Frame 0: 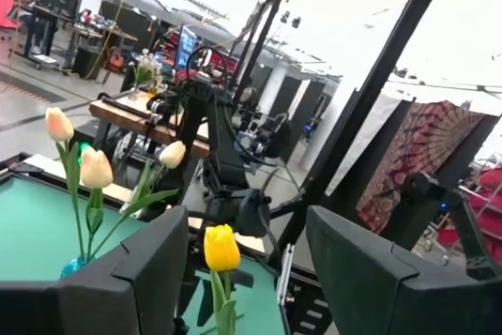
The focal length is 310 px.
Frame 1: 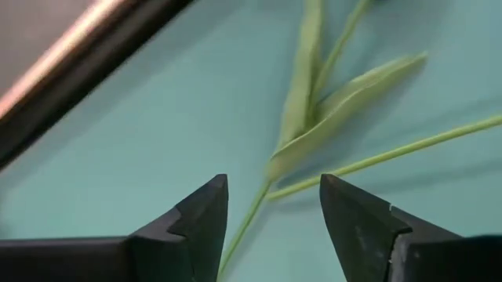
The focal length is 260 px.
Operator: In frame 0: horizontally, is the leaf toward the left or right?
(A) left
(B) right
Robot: (A) left
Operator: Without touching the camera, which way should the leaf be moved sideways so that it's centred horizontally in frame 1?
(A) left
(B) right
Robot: (A) left
